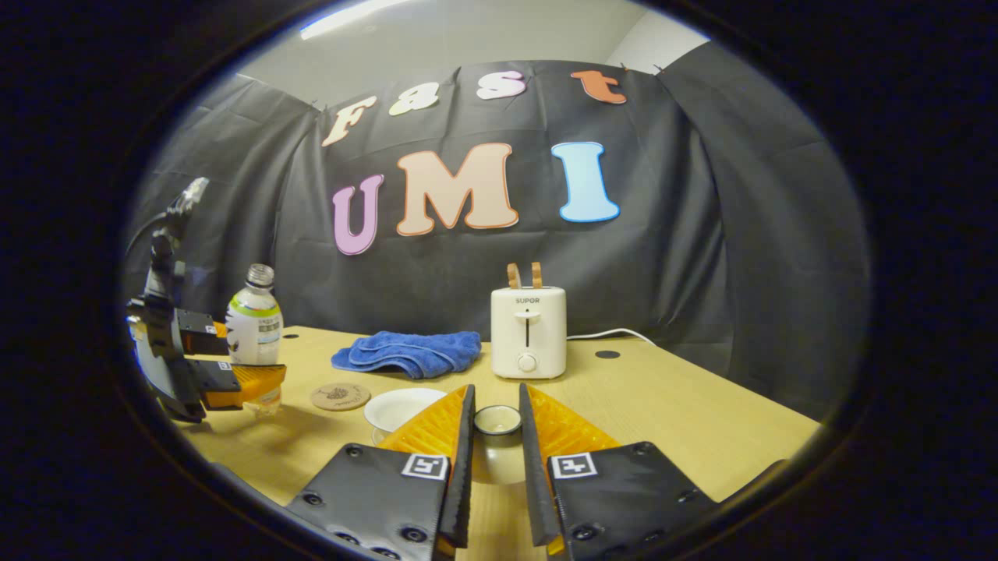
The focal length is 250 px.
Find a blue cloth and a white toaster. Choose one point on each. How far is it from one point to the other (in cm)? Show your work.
Blue cloth: pixel (427, 355), depth ≈ 44.2 cm
White toaster: pixel (528, 308), depth ≈ 41.7 cm
Gap in the image plane ≈ 21.4 cm
Depth gap = 44.2 - 41.7 = 2.5 cm
Total distance = sqrt(gap in the image plane^2 + depth gap^2) = sqrt(21.4^2 + 2.5^2) = 21.5 cm
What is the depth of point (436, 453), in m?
0.072
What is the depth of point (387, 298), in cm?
84.9
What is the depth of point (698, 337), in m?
0.635
